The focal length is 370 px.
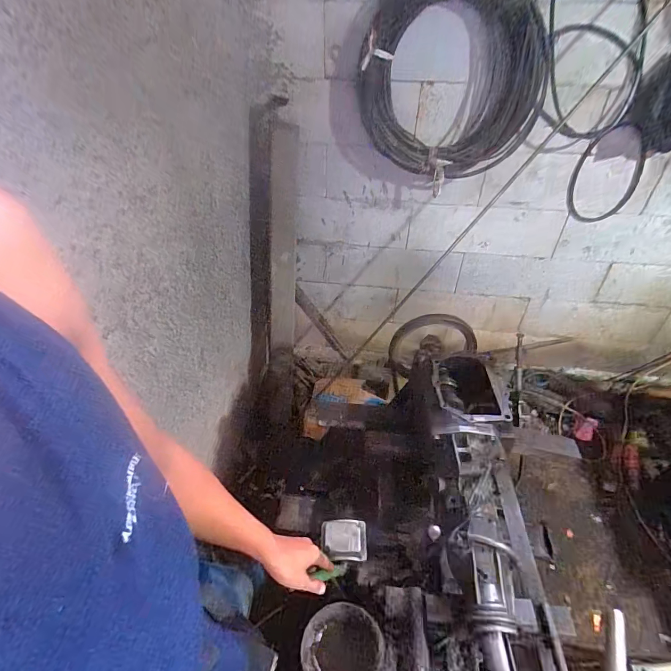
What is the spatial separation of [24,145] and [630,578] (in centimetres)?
197.8

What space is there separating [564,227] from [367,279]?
0.79 meters

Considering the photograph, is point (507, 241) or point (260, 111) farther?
point (507, 241)

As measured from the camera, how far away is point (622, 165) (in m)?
1.26

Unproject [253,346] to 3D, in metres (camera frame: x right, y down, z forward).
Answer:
(-0.383, 0.053, 1.735)

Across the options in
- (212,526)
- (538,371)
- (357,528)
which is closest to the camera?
(212,526)

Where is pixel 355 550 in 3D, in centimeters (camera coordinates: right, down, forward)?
(3.8, 40.7, 70.5)

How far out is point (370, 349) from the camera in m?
1.90

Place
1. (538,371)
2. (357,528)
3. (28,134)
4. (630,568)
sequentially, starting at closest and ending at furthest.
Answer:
(28,134) < (357,528) < (630,568) < (538,371)

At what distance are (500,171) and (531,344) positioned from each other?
0.80m

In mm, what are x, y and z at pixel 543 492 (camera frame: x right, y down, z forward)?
(796, 600, 1425)

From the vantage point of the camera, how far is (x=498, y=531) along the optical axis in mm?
622

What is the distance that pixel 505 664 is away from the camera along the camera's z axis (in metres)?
0.50

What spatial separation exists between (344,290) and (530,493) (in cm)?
112.7

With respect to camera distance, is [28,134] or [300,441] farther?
[300,441]

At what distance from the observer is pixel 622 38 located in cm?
115.2

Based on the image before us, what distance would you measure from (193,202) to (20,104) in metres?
0.50

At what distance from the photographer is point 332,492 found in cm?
137.5

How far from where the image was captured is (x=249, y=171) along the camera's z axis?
1.41 metres

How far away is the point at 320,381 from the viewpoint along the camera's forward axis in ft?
6.12

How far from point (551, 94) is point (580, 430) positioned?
1.34m

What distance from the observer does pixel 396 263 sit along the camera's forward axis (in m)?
1.59

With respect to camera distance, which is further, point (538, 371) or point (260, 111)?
point (538, 371)
